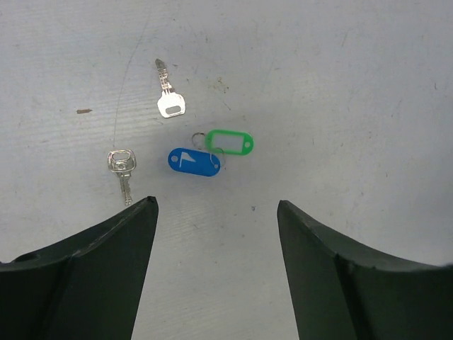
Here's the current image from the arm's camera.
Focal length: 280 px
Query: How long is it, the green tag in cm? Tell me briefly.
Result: Around 4.9 cm long.
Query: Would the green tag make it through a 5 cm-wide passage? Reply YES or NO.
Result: YES
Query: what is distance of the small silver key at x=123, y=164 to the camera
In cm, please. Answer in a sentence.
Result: It's roughly 25.7 cm from the lens.
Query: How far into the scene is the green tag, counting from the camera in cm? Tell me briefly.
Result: About 27.5 cm.
